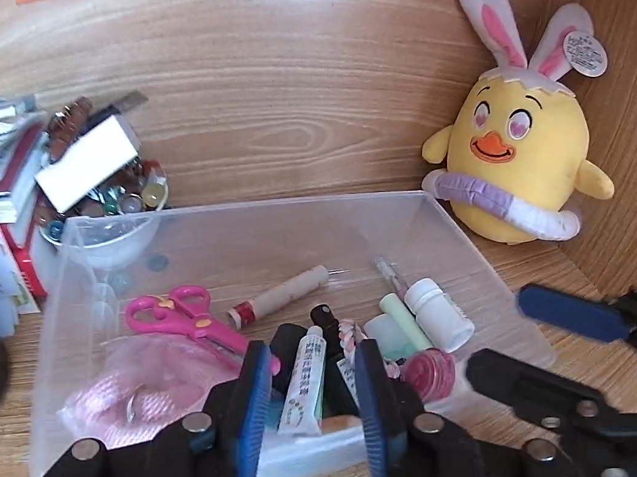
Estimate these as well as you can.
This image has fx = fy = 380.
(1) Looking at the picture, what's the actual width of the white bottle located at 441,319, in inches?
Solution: Maybe 1.1 in.
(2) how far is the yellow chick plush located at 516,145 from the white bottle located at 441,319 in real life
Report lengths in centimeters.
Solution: Close to 18.0 cm.
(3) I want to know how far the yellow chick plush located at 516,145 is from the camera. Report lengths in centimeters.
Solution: Roughly 28.8 cm.
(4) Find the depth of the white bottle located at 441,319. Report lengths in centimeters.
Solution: Close to 22.9 cm.
